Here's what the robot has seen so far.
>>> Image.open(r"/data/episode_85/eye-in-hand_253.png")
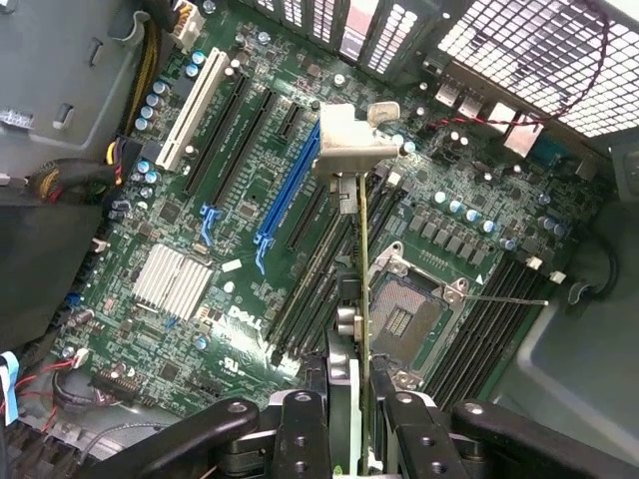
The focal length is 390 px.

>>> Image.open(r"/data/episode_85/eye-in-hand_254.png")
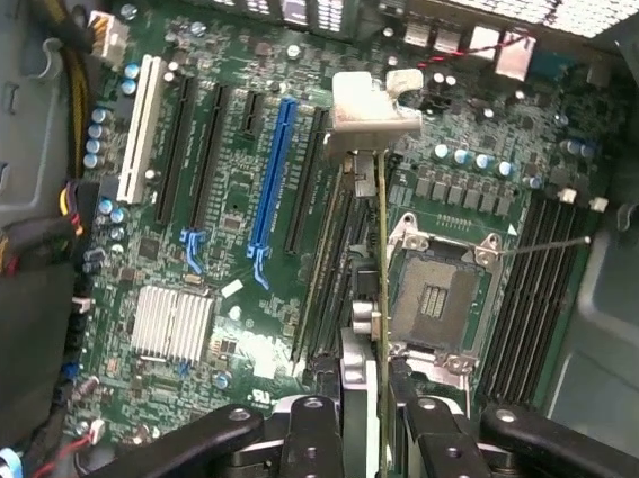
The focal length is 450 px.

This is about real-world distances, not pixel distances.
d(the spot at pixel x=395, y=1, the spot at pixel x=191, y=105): 0.131 metres
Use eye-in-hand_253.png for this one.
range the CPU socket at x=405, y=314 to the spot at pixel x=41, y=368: 0.264 metres
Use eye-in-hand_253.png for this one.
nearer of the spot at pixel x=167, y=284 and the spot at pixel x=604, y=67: the spot at pixel x=604, y=67
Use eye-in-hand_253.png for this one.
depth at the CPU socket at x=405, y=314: 0.288 metres
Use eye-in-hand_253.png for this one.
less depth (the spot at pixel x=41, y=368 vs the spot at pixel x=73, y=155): the spot at pixel x=73, y=155
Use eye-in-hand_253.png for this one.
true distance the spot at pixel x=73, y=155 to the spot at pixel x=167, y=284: 0.100 metres
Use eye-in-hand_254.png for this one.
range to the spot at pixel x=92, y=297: 0.283 metres
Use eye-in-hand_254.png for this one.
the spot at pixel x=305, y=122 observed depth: 0.270 metres
